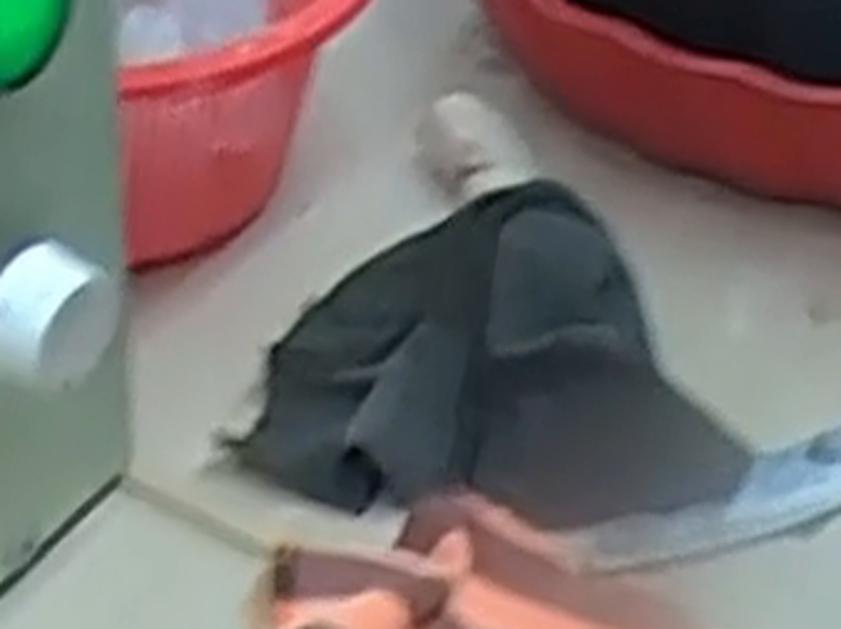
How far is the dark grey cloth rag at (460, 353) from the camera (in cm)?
43.7
